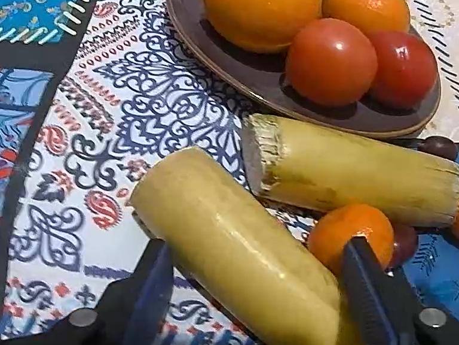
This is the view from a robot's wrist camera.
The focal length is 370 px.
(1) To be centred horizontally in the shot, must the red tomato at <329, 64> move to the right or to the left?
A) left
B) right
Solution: A) left
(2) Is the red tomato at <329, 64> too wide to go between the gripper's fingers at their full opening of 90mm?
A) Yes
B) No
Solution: B) No
